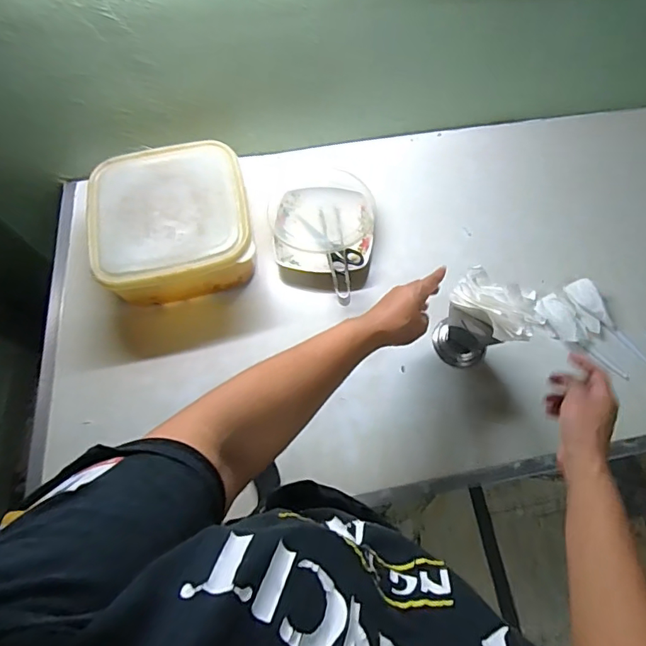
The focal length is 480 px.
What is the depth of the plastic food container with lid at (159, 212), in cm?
69.7
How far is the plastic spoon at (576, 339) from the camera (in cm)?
68.1
